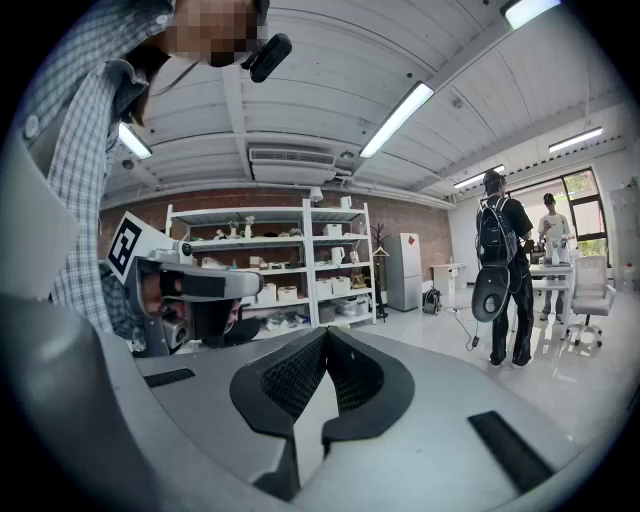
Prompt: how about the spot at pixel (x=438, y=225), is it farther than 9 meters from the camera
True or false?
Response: false

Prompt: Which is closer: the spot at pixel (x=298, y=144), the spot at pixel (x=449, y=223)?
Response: the spot at pixel (x=298, y=144)

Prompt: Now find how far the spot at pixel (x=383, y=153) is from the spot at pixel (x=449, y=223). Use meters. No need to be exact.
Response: about 3.8 meters

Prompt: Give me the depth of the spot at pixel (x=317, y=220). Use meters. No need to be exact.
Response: about 2.7 meters

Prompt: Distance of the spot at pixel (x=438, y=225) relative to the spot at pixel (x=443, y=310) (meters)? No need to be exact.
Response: about 2.9 meters

